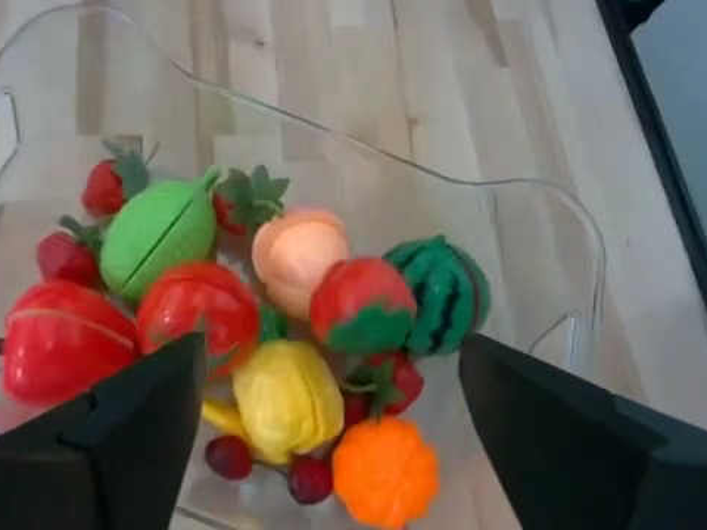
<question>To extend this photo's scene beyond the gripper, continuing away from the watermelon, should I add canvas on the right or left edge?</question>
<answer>left</answer>
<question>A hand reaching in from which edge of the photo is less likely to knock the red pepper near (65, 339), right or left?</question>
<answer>right</answer>
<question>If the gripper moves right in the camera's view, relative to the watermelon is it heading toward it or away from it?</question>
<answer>toward it</answer>
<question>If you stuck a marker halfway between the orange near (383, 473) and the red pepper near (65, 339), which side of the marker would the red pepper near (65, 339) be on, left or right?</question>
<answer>left</answer>
